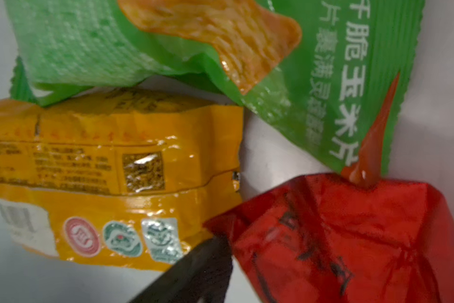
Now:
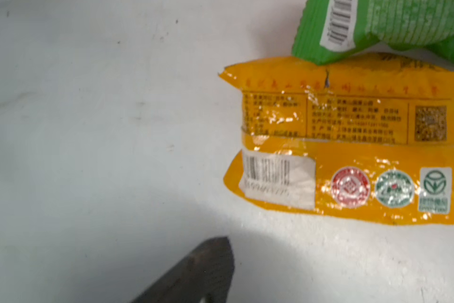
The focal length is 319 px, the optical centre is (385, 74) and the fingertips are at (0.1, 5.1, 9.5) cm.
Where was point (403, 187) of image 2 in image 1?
[130, 238]
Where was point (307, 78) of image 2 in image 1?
[21, 125]
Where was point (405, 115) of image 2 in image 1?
[113, 163]
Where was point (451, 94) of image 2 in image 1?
[161, 138]
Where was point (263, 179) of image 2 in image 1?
[14, 225]
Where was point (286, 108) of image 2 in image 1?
[11, 155]
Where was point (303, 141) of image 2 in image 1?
[32, 190]
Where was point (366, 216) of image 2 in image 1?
[111, 262]
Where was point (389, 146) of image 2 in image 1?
[104, 197]
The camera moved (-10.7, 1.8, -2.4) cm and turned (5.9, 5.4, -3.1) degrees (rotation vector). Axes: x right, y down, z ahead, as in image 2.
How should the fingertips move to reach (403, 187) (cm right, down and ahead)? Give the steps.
In image 1: (130, 238)
Lens distortion: small
Without the rotation = (130, 238) rotated by (-5.9, -5.4, 3.1) degrees = (46, 282)
Shift in x = 46 - 403 = -357 px
Pixels from centre = 46 - 385 = -339 px
Depth = (focal length · move right - pixels from centre · move ahead) / shift = (319 · (-10.7) - (-339) · (-2.4)) / (-357) = (-3413.3 - 813.6) / (-357) = -4226.9 / (-357) = 11.8 cm
Right of the camera ≈ 0.7 cm
Down from the camera ≈ 3.9 cm
From the fingertips = (right, down, depth) - fingertips = (0.7, 3.9, 11.8) - (0.1, 5.1, 9.5) = (0.6, -1.2, 2.3) cm
Between the fingers? no
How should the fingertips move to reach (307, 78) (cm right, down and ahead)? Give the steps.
In image 1: (21, 125)
Lens distortion: small
Without the rotation = (21, 125) rotated by (-5.9, -5.4, 3.1) degrees = (-70, 144)
Shift in x = -70 - 307 = -377 px
Pixels from centre = -70 - 385 = -455 px
Depth = (focal length · move right - pixels from centre · move ahead) / shift = (319 · (-10.7) - (-455) · (-2.4)) / (-377) = (-3413.3 - 1092) / (-377) = -4505.3 / (-377) = 12.0 cm
Right of the camera = (x - centre x) · depth / focal length = (307 - 385) · 12.0 / 319 = -2.9 cm
Down from the camera = (y - centre y) · depth / focal length = (78 - 74) · 12.0 / 319 = 0.2 cm
From the fingertips = (right, down, depth) - fingertips = (-2.9, 0.2, 12.0) - (0.1, 5.1, 9.5) = (-3.0, -4.9, 2.5) cm
Between the fingers? no
